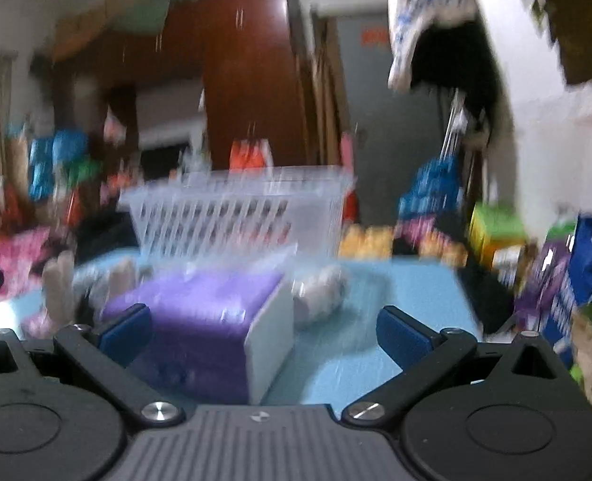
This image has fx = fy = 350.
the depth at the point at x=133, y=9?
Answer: ~8.0ft
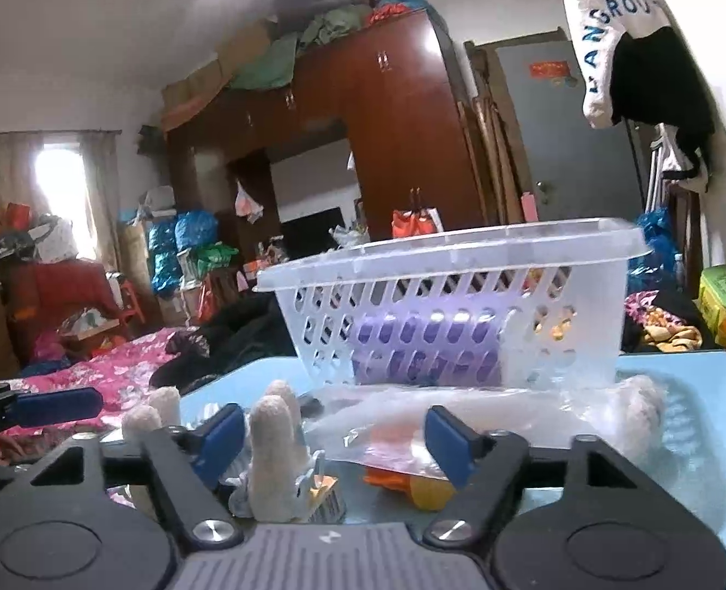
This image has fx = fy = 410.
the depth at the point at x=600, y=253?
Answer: ~0.6ft
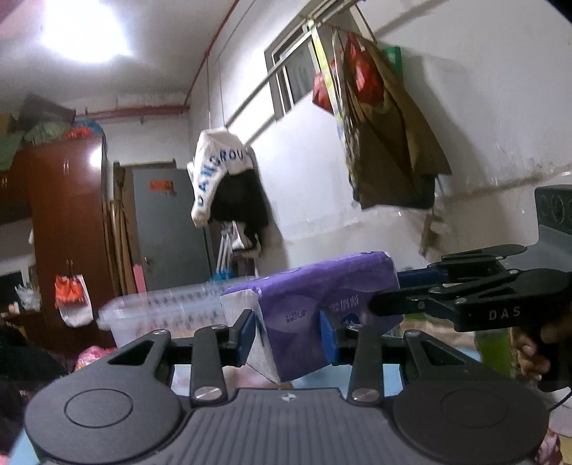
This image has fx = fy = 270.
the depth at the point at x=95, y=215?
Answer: ~6.4ft
